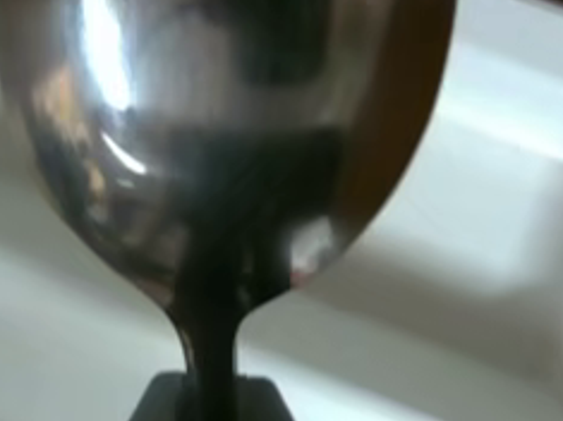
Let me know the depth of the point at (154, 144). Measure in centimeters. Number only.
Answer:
7.5
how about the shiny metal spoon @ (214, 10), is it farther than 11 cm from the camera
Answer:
no
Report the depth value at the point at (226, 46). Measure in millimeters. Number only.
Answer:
73
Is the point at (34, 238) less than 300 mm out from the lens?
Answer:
yes
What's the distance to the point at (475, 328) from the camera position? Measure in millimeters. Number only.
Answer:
262
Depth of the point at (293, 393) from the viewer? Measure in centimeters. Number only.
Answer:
26.6
